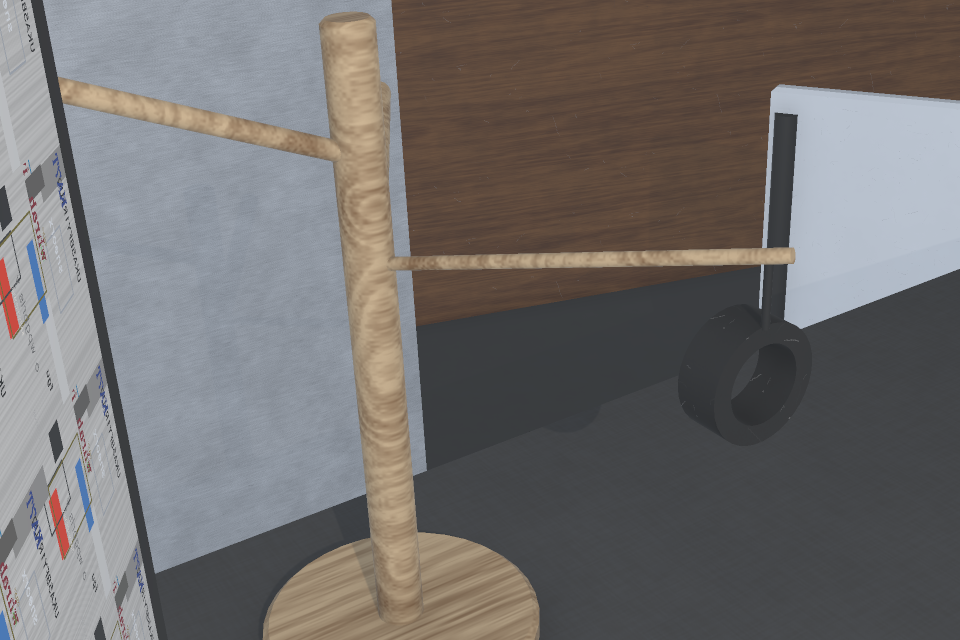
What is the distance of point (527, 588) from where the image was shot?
606 mm

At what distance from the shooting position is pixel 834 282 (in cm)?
158.0

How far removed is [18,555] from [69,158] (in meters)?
0.09

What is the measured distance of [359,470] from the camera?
208.6cm

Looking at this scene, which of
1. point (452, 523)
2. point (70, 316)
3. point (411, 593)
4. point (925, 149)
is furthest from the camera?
point (925, 149)

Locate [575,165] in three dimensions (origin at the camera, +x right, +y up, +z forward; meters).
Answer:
(0.215, 0.347, 2.852)

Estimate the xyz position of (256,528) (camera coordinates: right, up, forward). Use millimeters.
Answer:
(-355, -331, 2014)

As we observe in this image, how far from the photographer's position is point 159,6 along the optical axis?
1.64 m

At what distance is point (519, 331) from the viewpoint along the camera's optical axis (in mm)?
2854

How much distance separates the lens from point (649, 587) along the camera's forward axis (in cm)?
62.4

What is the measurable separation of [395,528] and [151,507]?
1.42 m

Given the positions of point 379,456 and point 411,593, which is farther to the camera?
point 411,593

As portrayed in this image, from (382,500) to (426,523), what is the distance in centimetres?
13.0

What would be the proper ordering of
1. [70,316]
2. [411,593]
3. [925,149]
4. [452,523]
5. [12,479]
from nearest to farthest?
[12,479] → [70,316] → [411,593] → [452,523] → [925,149]

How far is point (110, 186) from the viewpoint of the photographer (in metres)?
1.69

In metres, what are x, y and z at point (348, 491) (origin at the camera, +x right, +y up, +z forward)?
(-0.217, -0.283, 2.089)

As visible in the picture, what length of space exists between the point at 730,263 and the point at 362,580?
0.27 m

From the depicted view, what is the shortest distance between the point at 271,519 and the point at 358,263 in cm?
158.2

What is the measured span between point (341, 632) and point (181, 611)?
93 mm

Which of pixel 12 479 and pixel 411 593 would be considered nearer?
pixel 12 479

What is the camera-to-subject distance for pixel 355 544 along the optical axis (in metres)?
0.64

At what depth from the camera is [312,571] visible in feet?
2.05
